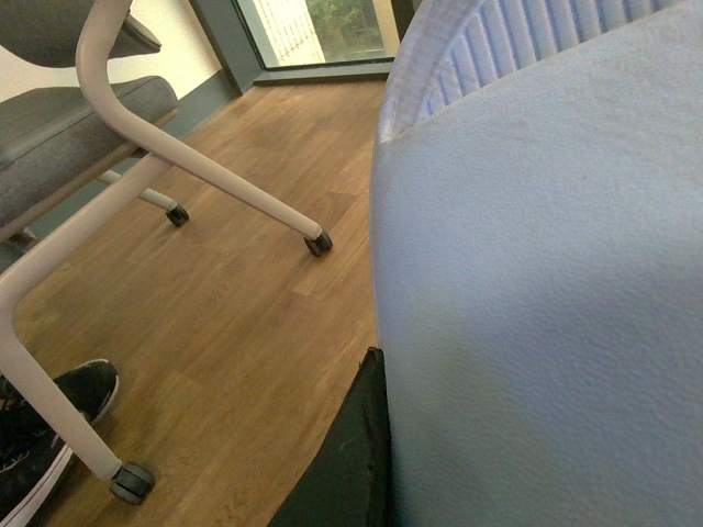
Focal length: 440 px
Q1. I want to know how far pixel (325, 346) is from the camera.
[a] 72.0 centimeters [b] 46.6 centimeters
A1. a

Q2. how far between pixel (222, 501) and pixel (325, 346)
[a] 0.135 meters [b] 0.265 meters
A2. b

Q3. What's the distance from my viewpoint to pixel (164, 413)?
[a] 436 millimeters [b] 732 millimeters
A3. b

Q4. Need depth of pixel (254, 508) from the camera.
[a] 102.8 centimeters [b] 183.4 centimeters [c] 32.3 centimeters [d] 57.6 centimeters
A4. d

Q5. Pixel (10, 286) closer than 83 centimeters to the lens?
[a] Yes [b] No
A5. a

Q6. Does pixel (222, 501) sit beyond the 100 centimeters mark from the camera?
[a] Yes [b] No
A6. b

